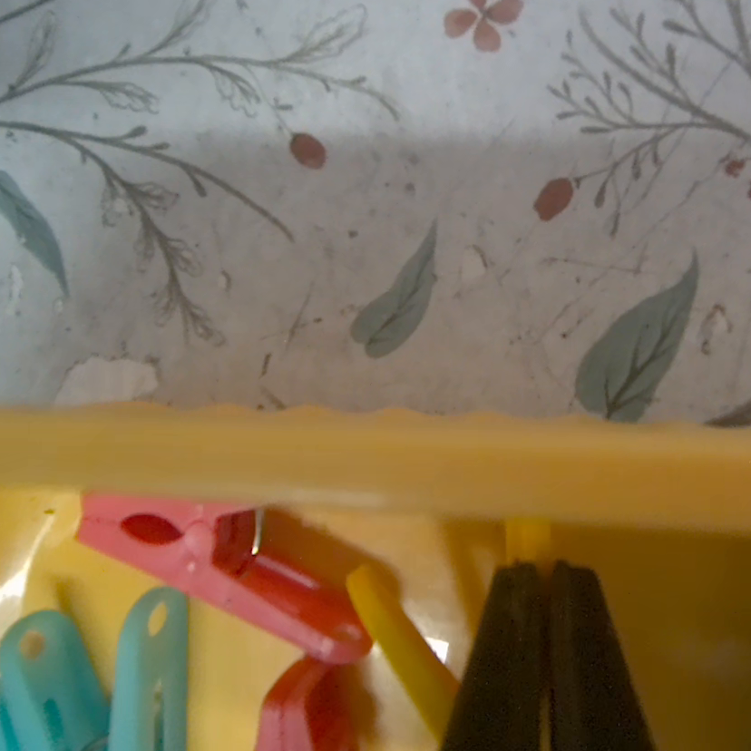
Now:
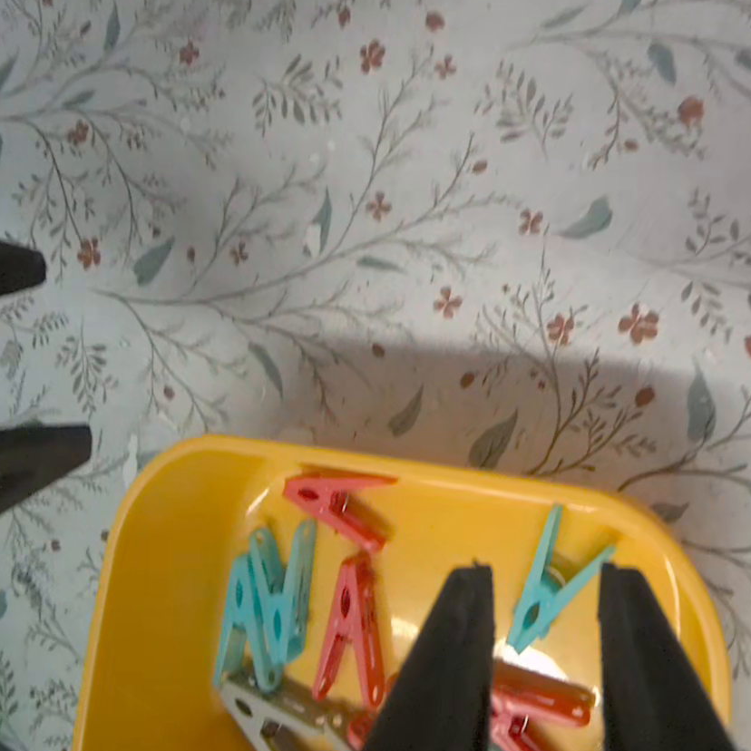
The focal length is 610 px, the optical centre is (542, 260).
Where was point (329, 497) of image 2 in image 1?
[210, 531]
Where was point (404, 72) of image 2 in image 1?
out of view
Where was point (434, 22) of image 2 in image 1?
out of view
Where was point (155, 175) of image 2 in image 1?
out of view
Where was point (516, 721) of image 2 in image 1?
out of view
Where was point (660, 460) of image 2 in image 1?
out of view
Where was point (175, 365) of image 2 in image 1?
out of view
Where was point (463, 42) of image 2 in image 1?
out of view
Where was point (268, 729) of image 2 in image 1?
out of view
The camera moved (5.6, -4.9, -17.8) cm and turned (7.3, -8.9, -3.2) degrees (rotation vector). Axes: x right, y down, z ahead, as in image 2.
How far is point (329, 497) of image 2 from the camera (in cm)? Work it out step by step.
Match in image 1: (210, 531)
Lens distortion: small, but non-square pixels can throw off triangulation
Estimated depth ≈ 28.4 cm
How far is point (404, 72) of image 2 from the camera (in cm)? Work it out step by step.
Match in image 1: out of view, so can't triangulate
Estimated depth ≈ 33.2 cm
